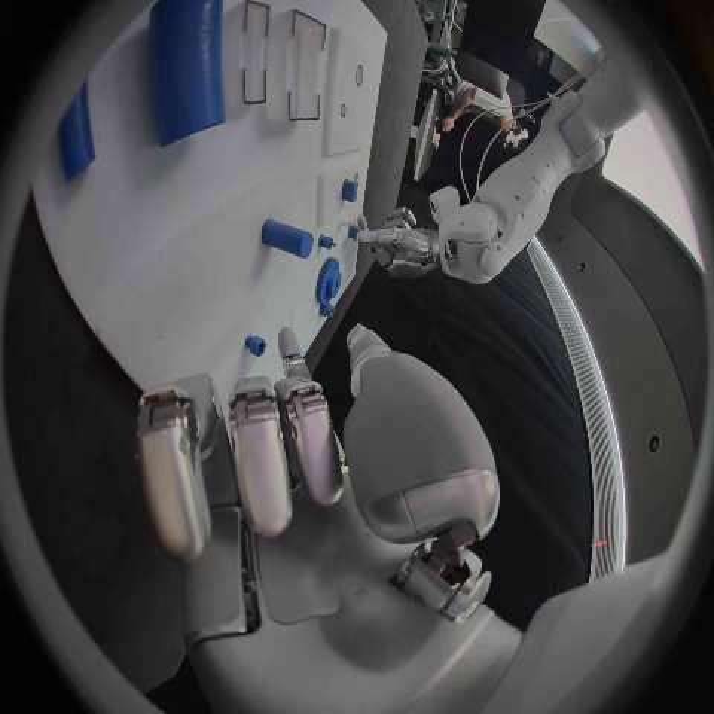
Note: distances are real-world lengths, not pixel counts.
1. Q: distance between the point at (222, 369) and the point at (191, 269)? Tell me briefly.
~6.8 cm
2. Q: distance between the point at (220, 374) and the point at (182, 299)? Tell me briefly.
~6.1 cm
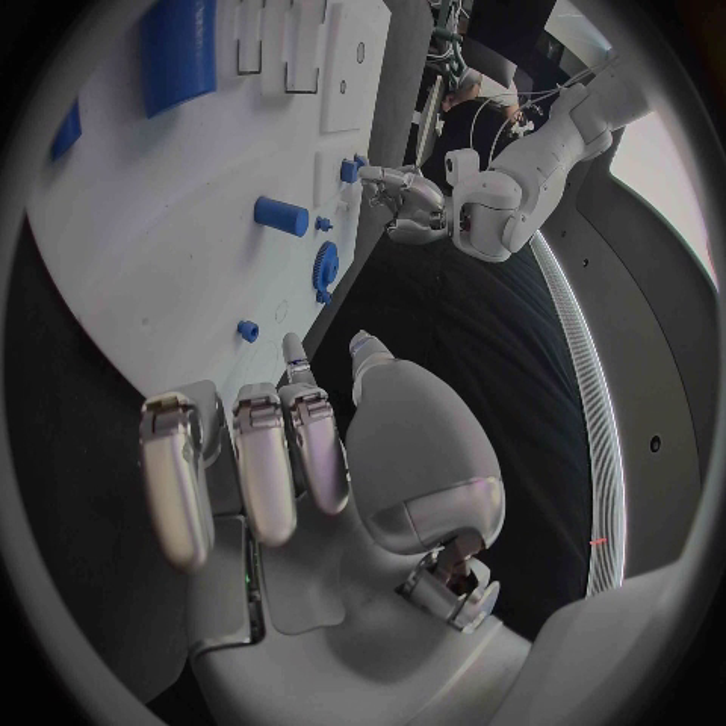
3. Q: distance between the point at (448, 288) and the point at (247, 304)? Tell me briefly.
~121.4 cm
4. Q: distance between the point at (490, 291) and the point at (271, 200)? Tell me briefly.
~158.0 cm
